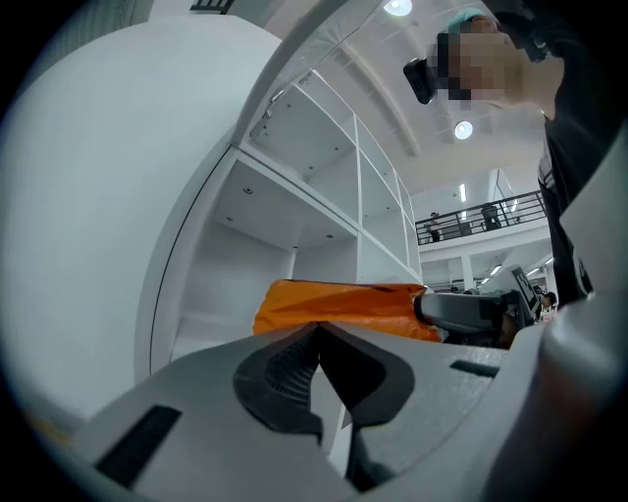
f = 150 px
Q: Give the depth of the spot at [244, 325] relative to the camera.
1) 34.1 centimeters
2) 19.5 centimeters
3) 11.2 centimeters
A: 1
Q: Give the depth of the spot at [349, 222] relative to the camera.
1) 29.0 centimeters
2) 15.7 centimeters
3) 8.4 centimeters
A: 1
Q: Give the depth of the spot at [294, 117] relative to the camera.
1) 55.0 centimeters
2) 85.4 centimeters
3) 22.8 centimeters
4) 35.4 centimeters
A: 4
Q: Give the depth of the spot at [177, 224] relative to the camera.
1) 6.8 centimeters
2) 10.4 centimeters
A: 2
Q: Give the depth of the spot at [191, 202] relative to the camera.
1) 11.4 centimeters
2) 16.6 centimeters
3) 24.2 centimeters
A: 1
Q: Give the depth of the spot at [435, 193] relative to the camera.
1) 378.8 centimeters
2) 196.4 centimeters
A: 1
